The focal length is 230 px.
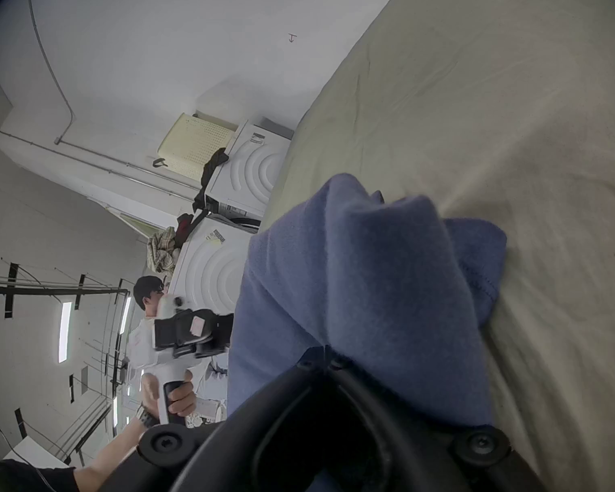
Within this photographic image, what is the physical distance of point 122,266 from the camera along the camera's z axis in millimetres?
2590

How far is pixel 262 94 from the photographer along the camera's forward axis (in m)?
1.185

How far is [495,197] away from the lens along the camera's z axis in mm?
65

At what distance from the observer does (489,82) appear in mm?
71

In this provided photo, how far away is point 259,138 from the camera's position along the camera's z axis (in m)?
1.286

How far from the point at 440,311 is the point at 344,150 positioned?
228 millimetres

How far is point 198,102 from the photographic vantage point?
1335 mm

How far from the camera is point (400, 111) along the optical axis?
152 mm

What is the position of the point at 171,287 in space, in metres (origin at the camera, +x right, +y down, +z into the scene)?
(-0.655, 0.193, 0.977)

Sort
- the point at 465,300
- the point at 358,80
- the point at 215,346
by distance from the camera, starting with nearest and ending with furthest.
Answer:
the point at 465,300
the point at 215,346
the point at 358,80

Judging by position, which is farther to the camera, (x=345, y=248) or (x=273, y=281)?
(x=273, y=281)

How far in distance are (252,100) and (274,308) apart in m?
1.514

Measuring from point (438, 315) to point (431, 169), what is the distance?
0.079m

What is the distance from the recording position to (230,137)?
1440mm

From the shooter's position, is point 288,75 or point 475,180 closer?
point 475,180

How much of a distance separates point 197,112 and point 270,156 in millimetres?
805

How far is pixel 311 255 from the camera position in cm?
10.0

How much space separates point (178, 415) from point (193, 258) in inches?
35.04

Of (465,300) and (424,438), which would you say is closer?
(424,438)

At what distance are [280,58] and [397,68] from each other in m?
1.090

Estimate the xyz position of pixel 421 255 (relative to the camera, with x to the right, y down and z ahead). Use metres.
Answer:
(0.037, 0.003, 0.068)

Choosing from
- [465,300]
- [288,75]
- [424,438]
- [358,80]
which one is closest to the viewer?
[424,438]

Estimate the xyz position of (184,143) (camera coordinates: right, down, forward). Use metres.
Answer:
(-0.842, -0.697, 1.328)
